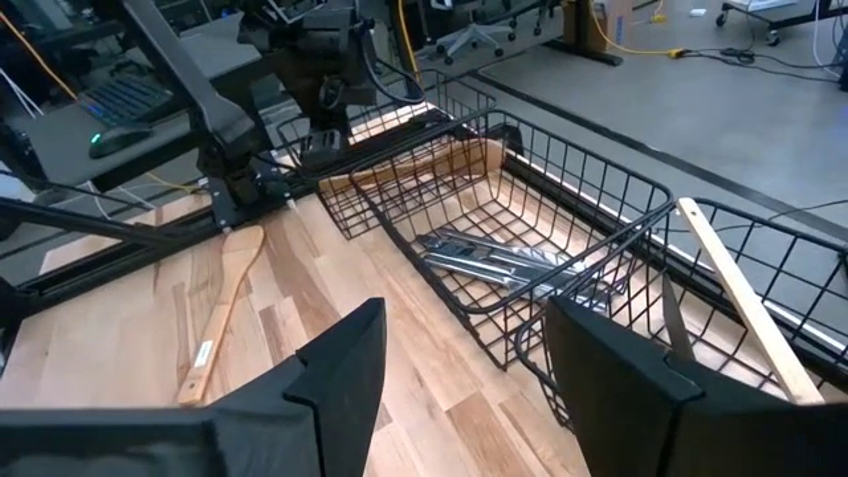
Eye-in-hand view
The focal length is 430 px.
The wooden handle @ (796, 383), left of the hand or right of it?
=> From what I can see, right.
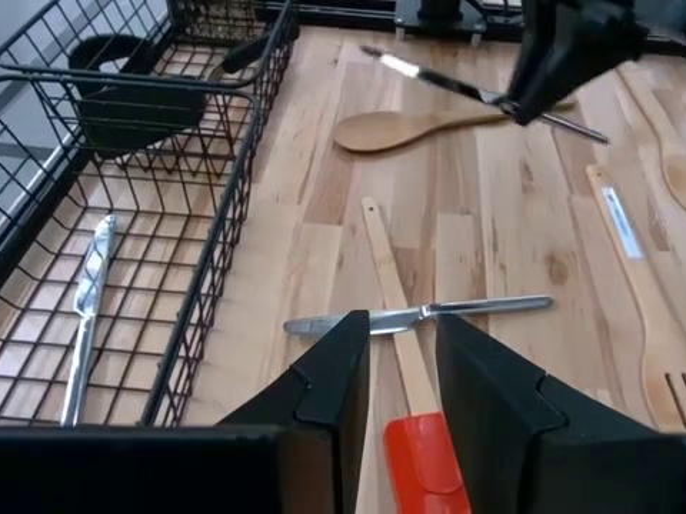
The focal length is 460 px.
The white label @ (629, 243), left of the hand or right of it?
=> From what I can see, right.
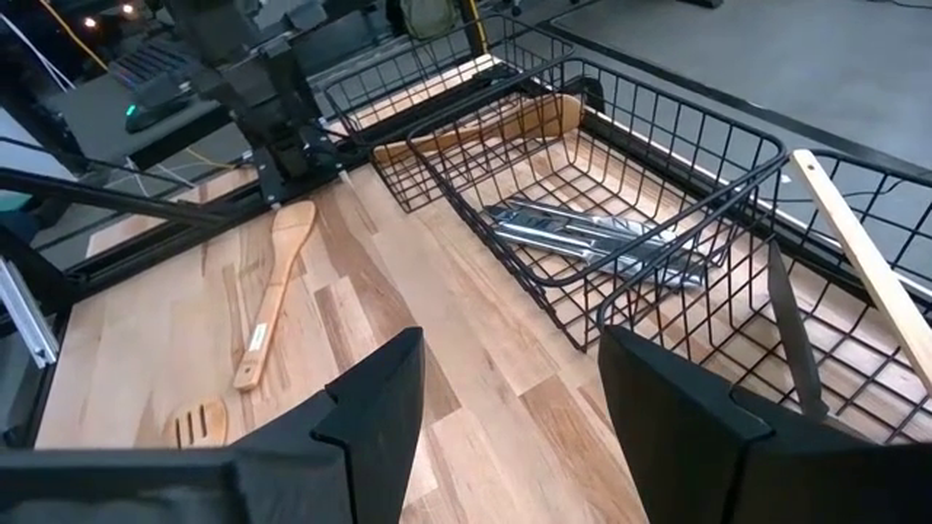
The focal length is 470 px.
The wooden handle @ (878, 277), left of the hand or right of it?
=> From what I can see, right.
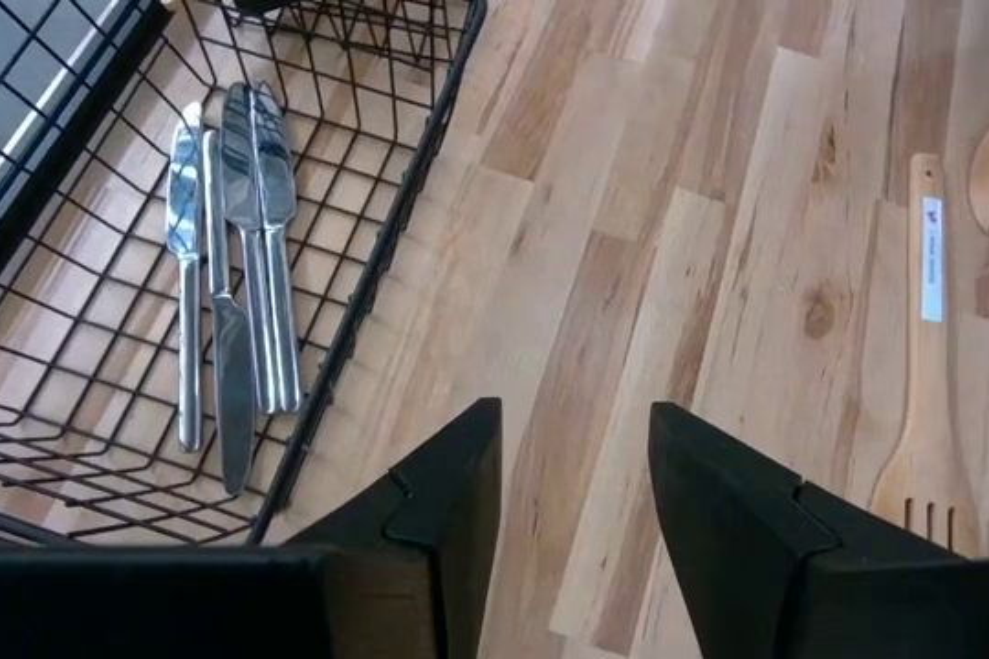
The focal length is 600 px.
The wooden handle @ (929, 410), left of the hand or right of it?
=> From what I can see, right.
